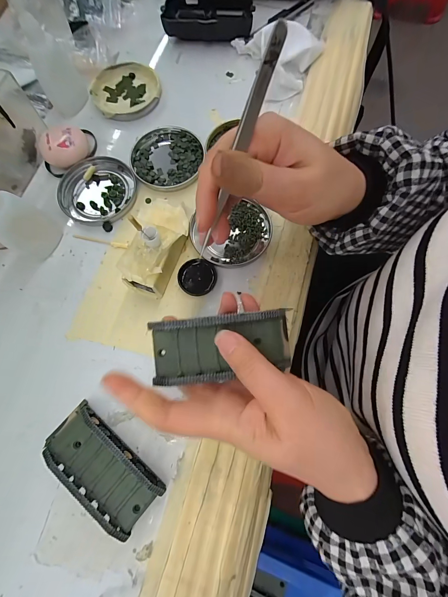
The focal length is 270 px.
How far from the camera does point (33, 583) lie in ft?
0.66

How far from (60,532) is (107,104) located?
0.43m

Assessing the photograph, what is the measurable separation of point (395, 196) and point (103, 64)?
0.36 metres

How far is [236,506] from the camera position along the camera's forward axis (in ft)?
0.68

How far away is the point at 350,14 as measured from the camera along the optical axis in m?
0.36

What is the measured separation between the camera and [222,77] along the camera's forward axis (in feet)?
1.11

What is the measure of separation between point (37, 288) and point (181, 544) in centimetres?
24.8

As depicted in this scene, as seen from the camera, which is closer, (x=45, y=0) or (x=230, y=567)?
(x=230, y=567)

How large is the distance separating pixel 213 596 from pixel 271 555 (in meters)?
0.13

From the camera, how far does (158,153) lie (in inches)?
12.04

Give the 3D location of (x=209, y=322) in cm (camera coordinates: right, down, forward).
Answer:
(-1.0, 1.6, 18.2)

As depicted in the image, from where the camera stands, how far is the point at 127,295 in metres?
0.26

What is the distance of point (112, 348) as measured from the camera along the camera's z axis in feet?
0.81

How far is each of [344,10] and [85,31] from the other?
0.34 metres

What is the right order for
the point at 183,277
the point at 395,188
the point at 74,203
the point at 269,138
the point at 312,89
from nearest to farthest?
1. the point at 269,138
2. the point at 395,188
3. the point at 183,277
4. the point at 74,203
5. the point at 312,89

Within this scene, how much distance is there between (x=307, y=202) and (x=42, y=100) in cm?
35.2

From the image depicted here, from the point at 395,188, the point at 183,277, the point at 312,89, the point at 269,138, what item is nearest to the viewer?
the point at 269,138

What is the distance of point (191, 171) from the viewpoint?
29.4cm

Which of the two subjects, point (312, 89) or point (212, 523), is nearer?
point (212, 523)

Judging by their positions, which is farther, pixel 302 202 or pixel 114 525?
pixel 114 525

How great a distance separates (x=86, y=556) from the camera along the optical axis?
8.01 inches

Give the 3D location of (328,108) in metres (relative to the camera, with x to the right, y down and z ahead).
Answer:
(0.123, -0.224, 0.320)

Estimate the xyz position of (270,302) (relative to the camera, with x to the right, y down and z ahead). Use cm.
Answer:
(4.3, 0.4, 25.5)
